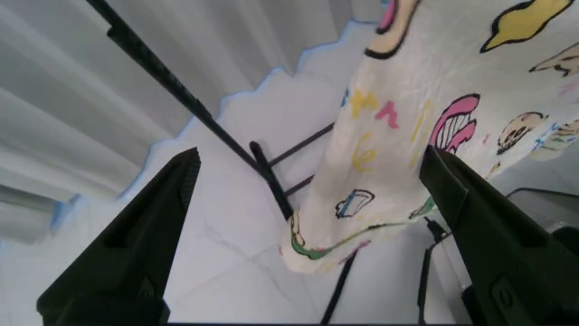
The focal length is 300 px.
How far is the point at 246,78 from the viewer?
1.305m

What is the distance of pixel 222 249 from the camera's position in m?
1.056

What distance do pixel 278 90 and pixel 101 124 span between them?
732mm

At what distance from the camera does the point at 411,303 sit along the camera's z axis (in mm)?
828

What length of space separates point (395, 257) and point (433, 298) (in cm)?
28.0

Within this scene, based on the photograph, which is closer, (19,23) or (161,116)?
(19,23)

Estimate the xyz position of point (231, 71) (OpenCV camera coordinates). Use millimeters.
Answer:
(-243, -422, 1308)

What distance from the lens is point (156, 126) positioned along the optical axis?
133.8cm

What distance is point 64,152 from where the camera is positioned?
1116 millimetres

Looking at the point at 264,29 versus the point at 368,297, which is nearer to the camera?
the point at 368,297

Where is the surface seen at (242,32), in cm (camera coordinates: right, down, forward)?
(-18.3, -56.2, 123.0)

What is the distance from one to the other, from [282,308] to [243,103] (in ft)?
2.688

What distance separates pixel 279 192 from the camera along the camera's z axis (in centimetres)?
103.9

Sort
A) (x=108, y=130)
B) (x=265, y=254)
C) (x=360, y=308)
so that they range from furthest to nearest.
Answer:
1. (x=108, y=130)
2. (x=265, y=254)
3. (x=360, y=308)

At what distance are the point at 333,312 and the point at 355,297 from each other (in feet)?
0.261

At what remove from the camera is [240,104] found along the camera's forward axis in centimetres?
128.3

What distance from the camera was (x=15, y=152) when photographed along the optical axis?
1004 millimetres

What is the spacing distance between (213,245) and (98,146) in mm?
636

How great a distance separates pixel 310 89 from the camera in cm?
120.7

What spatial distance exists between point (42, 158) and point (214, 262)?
0.738m

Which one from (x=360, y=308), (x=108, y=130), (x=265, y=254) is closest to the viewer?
(x=360, y=308)

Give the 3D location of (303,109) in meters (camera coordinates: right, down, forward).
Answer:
(0.072, -0.227, 1.181)

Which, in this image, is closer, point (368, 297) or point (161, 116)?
point (368, 297)
